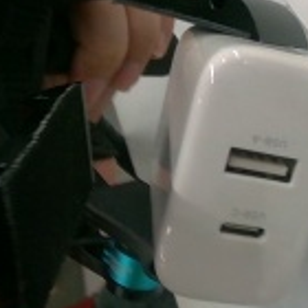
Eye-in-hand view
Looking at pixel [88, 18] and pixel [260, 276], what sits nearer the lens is pixel [260, 276].
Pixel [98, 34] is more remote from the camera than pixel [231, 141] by 0.085 m.
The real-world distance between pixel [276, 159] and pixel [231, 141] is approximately 0.009 m.
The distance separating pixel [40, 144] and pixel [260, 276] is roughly 0.050 m.
